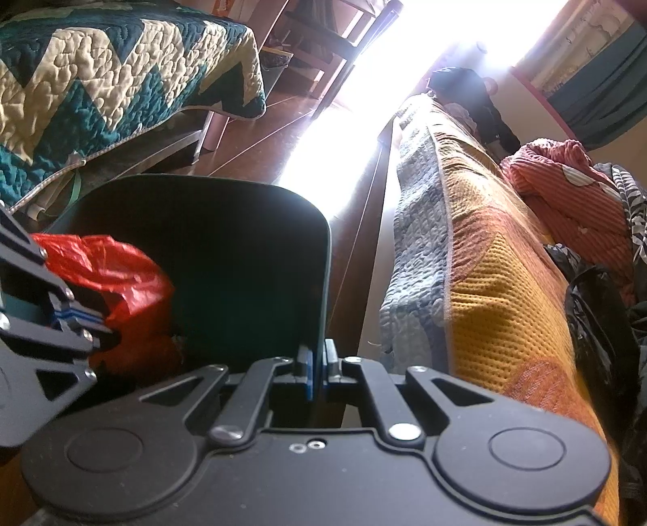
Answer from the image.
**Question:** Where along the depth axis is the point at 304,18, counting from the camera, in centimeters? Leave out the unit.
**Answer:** 103.9

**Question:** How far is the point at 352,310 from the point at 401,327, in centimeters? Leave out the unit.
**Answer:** 37.2

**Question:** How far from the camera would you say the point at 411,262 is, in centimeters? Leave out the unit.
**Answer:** 35.1

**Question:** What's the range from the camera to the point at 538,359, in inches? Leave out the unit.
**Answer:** 5.9

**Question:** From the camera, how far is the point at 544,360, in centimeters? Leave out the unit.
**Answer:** 14.9

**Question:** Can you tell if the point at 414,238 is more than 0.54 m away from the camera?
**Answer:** no

